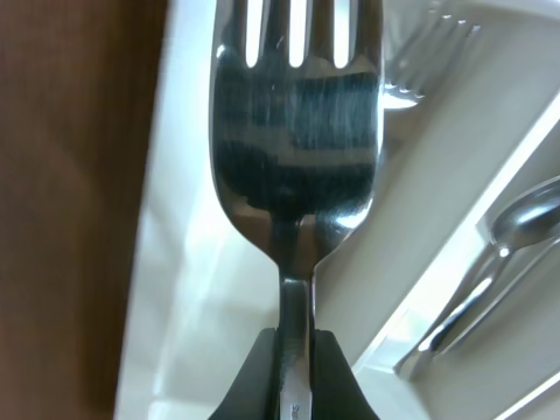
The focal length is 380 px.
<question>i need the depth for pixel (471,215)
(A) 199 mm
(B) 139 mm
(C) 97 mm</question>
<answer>B</answer>
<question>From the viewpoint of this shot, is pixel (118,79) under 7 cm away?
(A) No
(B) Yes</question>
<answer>A</answer>
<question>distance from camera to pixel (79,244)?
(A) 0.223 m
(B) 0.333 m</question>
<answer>A</answer>
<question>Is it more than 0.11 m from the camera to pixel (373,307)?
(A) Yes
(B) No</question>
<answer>A</answer>
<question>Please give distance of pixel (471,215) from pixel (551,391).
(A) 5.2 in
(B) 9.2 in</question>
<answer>B</answer>
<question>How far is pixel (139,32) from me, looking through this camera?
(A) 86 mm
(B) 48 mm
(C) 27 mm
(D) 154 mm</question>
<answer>D</answer>
